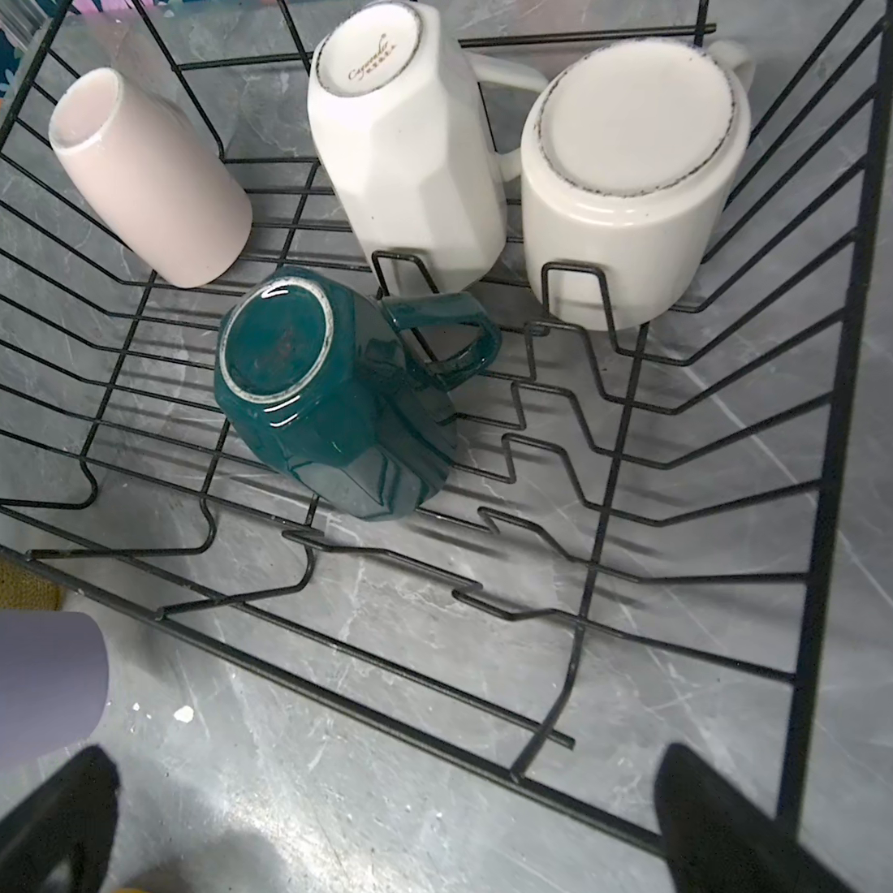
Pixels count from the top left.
<question>Up or down in the image: which way must the pale pink mug at column 151, row 178 move to reach the dark green mug at column 330, row 398? Return JSON.</question>
<answer>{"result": "down"}</answer>
<question>Is the pale pink mug at column 151, row 178 less than 12 centimeters wide? Return JSON.</question>
<answer>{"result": true}</answer>
<question>What horizontal direction, left or right, takes the dark green mug at column 330, row 398 to the pale pink mug at column 151, row 178 in this picture? Return JSON.</question>
<answer>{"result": "left"}</answer>
